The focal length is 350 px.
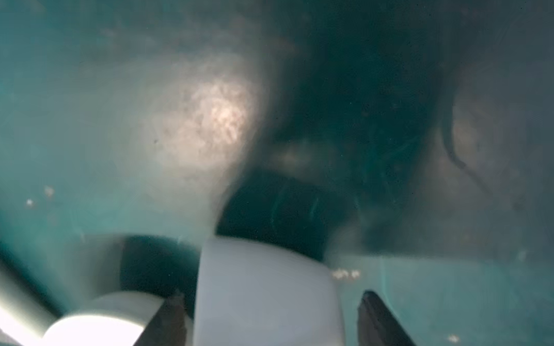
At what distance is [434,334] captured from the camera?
129 millimetres

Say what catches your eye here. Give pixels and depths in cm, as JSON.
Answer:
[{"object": "small white cup", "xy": [265, 333], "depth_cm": 9.1}]

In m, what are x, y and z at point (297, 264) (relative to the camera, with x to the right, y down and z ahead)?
(0.005, 0.023, 0.102)

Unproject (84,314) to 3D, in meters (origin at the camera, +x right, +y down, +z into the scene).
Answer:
(-0.063, 0.042, 0.120)

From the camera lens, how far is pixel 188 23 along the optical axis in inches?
3.31

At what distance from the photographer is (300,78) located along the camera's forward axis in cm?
8.7

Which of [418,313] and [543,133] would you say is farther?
[418,313]

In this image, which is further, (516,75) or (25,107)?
(25,107)

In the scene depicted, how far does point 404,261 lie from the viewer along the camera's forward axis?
0.373 feet

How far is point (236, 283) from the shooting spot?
0.093 m

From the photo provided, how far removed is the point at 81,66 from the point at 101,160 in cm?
3.1

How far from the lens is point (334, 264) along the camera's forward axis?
0.120 metres

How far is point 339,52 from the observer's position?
0.268 feet

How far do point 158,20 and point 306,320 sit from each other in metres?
0.081

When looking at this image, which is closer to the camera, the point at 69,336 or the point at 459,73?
the point at 459,73

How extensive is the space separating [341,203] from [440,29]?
0.052 meters

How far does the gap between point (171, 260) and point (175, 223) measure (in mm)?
18

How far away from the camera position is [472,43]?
0.075 metres
